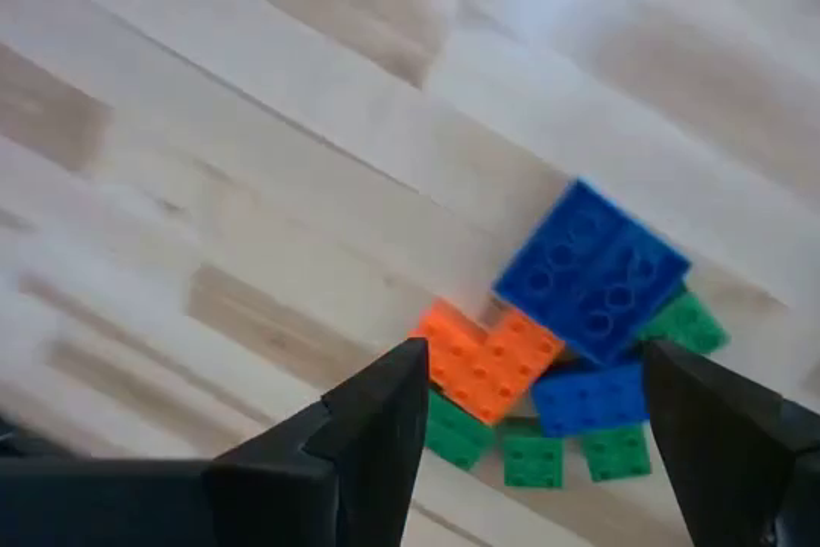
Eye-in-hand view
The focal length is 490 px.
**Suppose the robot spins its wrist half a turn around the camera's viewing axis. Would the orange block @ (454,335) then appear right or left of the green block @ (617,450)?**
right

**From the camera's view, does the blue brick @ (589,400) add to the count of things on the gripper's left side?**
no

**Packing a shelf left to right in the order shown in the photo, does the blue brick @ (589,400) go in after or before the orange block @ (454,335)?**
after

